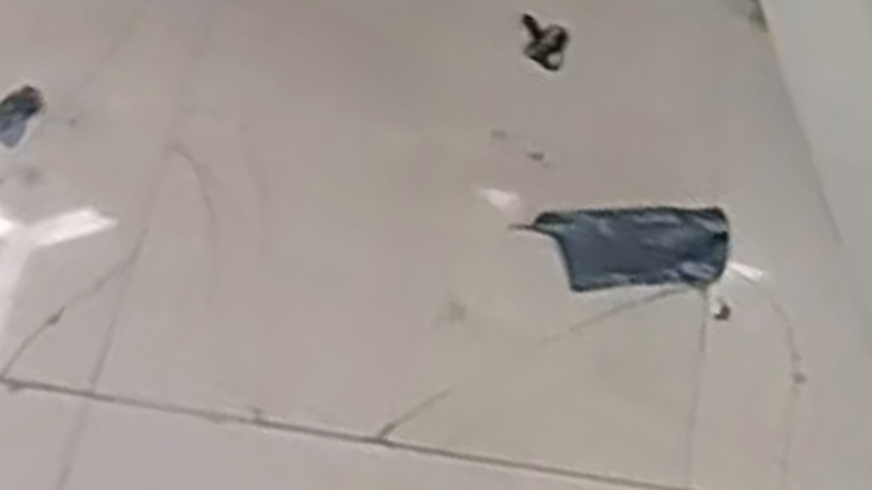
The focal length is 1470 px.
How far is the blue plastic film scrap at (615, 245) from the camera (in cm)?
159.1
